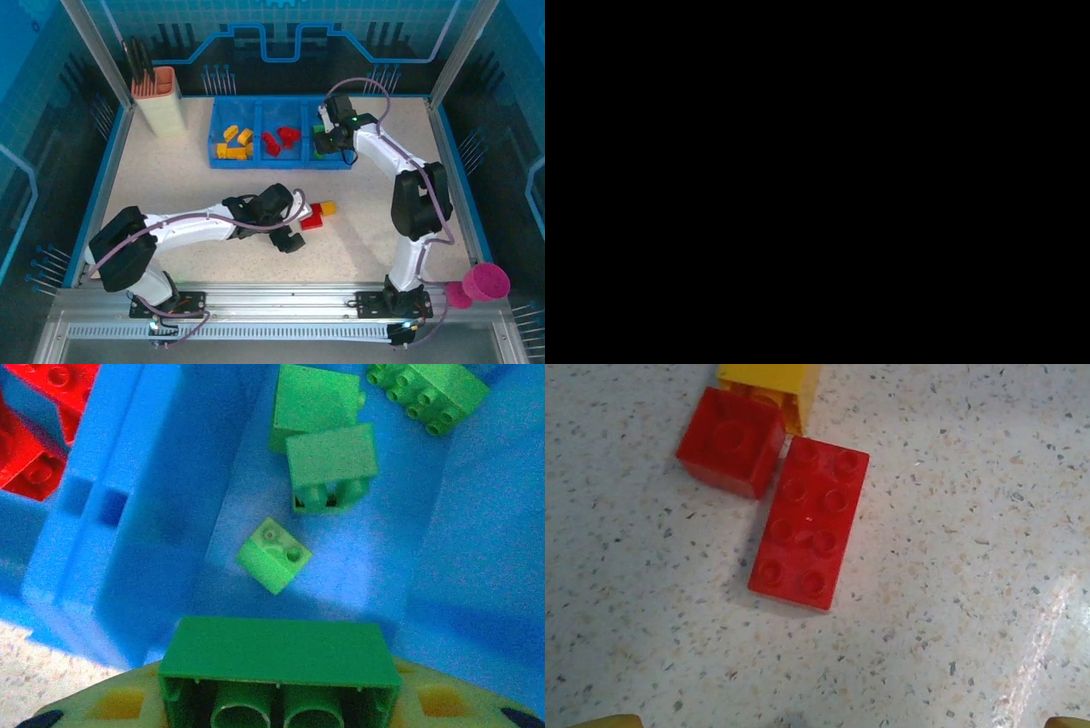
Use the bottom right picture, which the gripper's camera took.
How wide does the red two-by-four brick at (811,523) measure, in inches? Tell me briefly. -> To fit around the red two-by-four brick at (811,523), the fingers should spread 1.2in.
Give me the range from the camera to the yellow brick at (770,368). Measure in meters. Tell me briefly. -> The yellow brick at (770,368) has a depth from the camera of 0.154m.
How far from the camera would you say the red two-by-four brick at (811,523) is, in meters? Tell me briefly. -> The depth of the red two-by-four brick at (811,523) is 0.157m.
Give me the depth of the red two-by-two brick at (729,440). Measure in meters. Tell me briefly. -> The distance from the camera to the red two-by-two brick at (729,440) is 0.159m.
